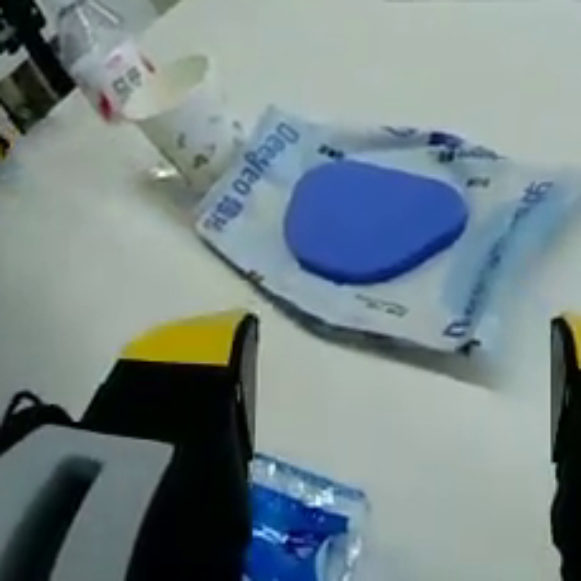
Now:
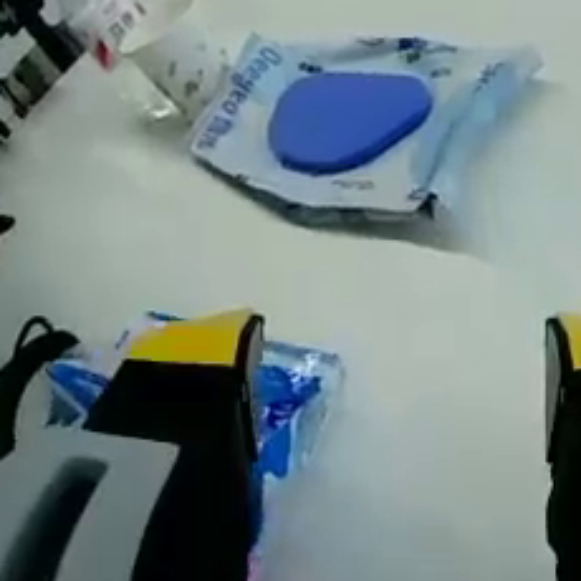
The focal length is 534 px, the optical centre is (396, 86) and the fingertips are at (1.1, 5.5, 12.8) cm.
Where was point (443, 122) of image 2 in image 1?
[482, 246]
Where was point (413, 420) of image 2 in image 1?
[442, 565]
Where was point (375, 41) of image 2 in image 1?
[404, 131]
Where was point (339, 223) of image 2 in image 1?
[364, 343]
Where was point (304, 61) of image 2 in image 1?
[325, 144]
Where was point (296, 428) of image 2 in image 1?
[322, 568]
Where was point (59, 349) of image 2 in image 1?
[50, 419]
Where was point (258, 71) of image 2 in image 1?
[274, 151]
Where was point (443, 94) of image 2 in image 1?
[480, 210]
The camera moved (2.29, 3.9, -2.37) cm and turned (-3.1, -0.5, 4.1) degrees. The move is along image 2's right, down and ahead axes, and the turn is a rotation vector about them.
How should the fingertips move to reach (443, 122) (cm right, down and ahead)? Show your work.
In image 1: (482, 246)
Lens distortion: small
With the camera's turn undone = (482, 246) rotated by (3.1, 0.5, -4.1) degrees = (496, 209)
Shift in y = 209 - 122 = 87 px
Pixels from centre = 209 - 86 = 123 px
Depth = (focal length * move down - pixels from centre * move ahead) / shift = (534 * 3.9 - 123 * (-2.37)) / 87 = (2082.6 - (-291.51)) / 87 = 2374.11 / 87 = 27.3 cm
Right of the camera = (x - centre x) * depth / focal length = (443 - 396) * 27.3 / 534 = 2.4 cm
Down from the camera = (y - centre y) * depth / focal length = (122 - 86) * 27.3 / 534 = 1.8 cm
Offset = (right, down, depth) - fingertips = (2.4, 1.8, 27.3) - (1.1, 5.5, 12.8) = (1.3, -3.7, 14.5) cm
Is that point where the fingertips would close? no
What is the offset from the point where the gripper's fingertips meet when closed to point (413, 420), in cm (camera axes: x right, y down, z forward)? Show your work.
In image 1: (442, 565)
Lens distortion: too large to triangulate
Depth ≈ 16.2 cm
Right of the camera ≈ 0.6 cm
Down from the camera ≈ 11.8 cm
Offset = (right, down, depth) - fingertips = (0.6, 11.8, 16.2) - (1.1, 5.5, 12.8) = (-0.5, 6.3, 3.4) cm
Is that point where the fingertips would close? no
